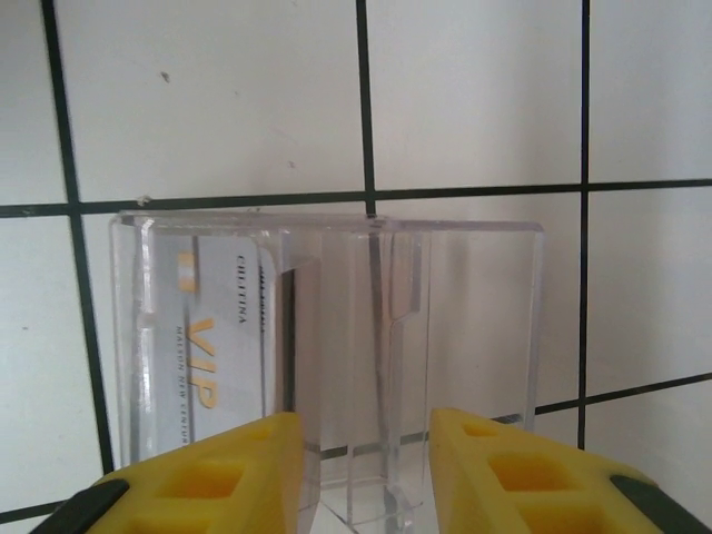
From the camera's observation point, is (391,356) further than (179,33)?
Yes

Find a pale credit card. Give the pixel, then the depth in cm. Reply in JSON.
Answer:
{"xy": [211, 356], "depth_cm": 12.3}

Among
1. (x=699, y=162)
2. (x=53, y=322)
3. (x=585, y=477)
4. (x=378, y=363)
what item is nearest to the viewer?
(x=585, y=477)

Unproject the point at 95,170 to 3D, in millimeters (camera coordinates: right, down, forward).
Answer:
(-84, -33, 141)

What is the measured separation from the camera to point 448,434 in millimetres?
76

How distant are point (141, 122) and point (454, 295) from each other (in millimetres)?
131

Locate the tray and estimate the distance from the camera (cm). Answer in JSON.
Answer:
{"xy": [467, 323], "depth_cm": 18.5}

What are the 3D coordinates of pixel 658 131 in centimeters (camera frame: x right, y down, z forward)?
(14.0, -6.5, 20.2)

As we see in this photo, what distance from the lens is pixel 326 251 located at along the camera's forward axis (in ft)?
0.524

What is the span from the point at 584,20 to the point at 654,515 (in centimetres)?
20.0

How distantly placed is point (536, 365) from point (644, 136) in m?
0.117

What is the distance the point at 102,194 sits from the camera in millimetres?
143

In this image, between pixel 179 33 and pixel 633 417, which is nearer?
pixel 179 33

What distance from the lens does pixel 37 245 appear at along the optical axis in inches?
5.47

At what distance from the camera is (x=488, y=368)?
19.0 centimetres

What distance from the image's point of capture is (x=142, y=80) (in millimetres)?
142

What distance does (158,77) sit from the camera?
143 millimetres

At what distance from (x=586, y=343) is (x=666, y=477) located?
9.5 cm

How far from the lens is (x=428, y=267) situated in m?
0.176
